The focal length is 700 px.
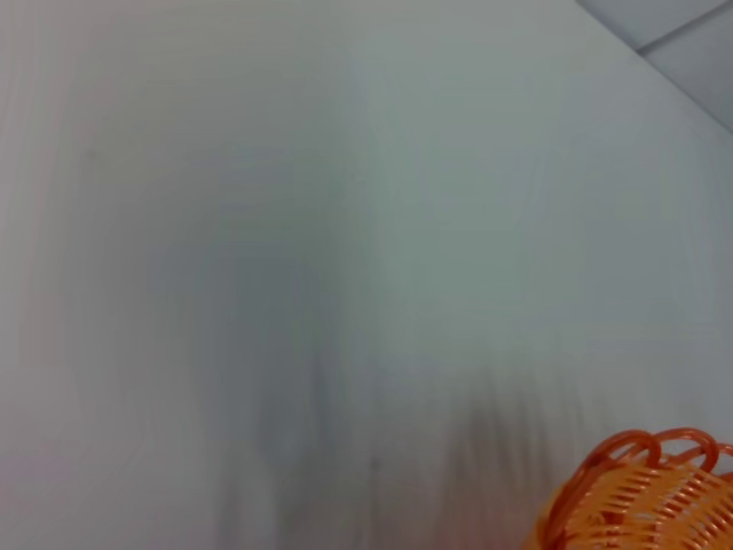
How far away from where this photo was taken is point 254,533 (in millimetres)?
173

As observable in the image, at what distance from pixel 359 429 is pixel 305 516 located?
3.2cm

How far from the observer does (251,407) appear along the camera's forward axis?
18.4cm

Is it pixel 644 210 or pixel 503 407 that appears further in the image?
pixel 644 210

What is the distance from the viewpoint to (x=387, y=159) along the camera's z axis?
0.849 feet

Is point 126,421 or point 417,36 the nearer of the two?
point 126,421

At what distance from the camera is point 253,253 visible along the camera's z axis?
201 mm

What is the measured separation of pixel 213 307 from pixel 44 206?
48 mm

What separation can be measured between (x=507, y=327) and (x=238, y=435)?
13.7 cm

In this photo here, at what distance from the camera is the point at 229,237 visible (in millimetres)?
197

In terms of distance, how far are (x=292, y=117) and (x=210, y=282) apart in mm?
72

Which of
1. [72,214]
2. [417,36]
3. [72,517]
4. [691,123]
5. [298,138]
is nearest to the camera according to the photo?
[72,517]

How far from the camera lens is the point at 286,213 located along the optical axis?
215 millimetres

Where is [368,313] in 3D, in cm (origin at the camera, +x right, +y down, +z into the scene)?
(0.3, 1.1, 22.7)

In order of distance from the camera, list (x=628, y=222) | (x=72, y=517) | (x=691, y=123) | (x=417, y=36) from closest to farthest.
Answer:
(x=72, y=517) < (x=417, y=36) < (x=628, y=222) < (x=691, y=123)

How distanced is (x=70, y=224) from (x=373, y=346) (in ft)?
0.326

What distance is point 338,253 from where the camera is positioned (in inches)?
8.87

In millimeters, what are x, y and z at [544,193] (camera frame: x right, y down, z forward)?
(89, -41, 337)

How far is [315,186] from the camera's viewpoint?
0.228 metres

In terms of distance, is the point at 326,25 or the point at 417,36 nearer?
the point at 326,25

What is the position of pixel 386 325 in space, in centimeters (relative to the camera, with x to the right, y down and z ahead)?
(0.9, 1.6, 23.1)

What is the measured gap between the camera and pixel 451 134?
0.968ft
